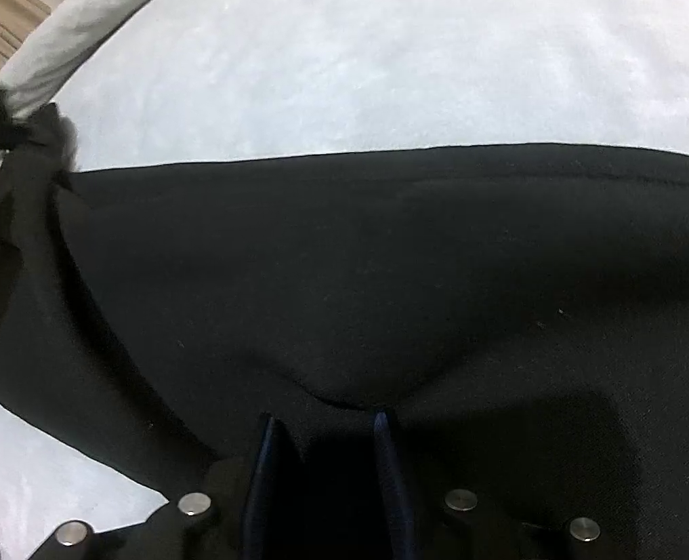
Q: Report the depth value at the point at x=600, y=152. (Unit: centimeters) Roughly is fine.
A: Roughly 12 cm.
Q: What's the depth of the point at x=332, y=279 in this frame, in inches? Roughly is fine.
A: Roughly 6 in.
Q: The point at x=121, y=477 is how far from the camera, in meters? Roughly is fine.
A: Roughly 0.16 m.
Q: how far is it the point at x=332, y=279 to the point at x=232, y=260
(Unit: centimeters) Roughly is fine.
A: Roughly 5 cm.
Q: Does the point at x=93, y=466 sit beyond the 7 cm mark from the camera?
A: Yes.
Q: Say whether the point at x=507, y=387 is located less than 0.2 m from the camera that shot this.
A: Yes.
